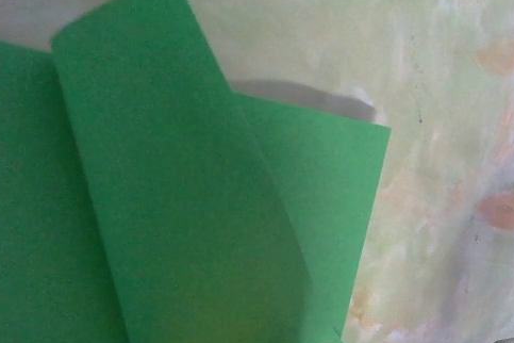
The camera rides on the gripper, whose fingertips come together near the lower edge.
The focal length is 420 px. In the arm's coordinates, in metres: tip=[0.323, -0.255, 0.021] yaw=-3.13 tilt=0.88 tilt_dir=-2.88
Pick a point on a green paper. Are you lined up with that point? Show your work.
Green paper: at (206, 263)
Where the gripper would land if lowered vertically: (301, 339)
Offset right in the picture ≈ -0.023 m
Offset up in the picture ≈ 0.026 m
Picture right, in the arm's axes = (cos(yaw), sin(yaw)) = (cos(-3.13), sin(-3.13)) = (-1.000, -0.012)
Picture up, in the arm's axes = (-sin(yaw), cos(yaw)) = (0.012, -1.000)
Move = offset right · picture right + offset up · picture up = -0.023 · (-1.000, -0.012) + 0.026 · (0.012, -1.000) = (0.023, -0.026) m
Goal = tip + move = (0.323, -0.255) + (0.023, -0.026) = (0.346, -0.281) m
Distance to move = √(0.023² + (-0.026)²) = 0.035 m
Lined up (within 0.02 m)? 0.035 ≥ 0.02, so no
